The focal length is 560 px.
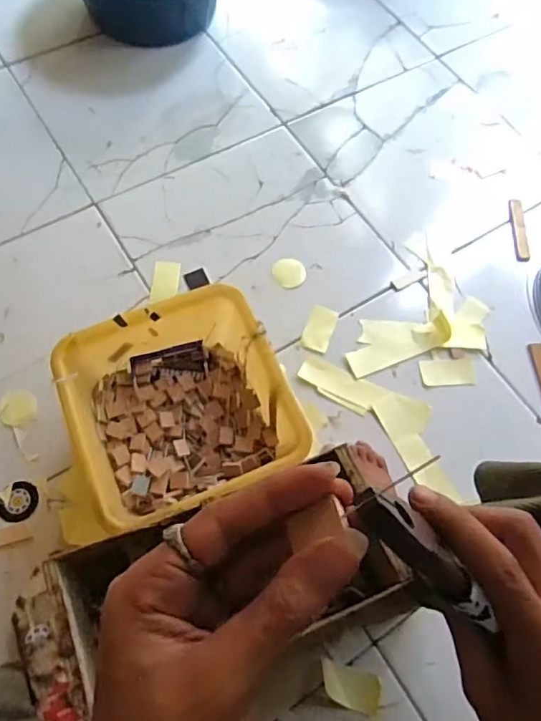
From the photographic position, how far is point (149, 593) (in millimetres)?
209

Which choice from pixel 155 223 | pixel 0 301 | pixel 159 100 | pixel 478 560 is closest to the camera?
pixel 478 560

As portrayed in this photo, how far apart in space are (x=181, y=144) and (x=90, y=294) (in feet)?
1.12

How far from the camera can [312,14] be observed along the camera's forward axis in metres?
1.17

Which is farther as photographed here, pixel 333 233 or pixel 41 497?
pixel 333 233

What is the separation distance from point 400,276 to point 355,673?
1.934 ft

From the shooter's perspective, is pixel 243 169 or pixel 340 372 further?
pixel 243 169

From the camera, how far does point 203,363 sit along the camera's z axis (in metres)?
0.80

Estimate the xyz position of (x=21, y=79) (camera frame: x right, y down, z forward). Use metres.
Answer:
(-0.472, -0.535, 1.023)

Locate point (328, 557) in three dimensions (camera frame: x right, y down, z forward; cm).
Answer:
(2.1, 7.1, 20.7)

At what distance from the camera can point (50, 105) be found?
100.3cm

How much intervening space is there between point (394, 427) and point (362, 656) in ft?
1.00

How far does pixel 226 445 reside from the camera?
2.482 ft

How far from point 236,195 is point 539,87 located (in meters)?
0.67

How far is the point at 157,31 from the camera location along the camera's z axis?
1039mm

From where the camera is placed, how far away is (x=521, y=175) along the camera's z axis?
3.372 ft

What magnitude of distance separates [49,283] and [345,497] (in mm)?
771

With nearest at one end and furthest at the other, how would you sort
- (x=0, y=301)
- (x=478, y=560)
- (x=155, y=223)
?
(x=478, y=560) < (x=0, y=301) < (x=155, y=223)

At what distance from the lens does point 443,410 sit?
850mm

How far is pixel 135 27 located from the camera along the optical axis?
3.388ft

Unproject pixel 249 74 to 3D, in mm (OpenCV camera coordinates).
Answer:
(-42, -569, 1084)

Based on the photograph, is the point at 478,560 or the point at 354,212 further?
the point at 354,212

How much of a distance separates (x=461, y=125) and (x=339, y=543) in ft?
3.45
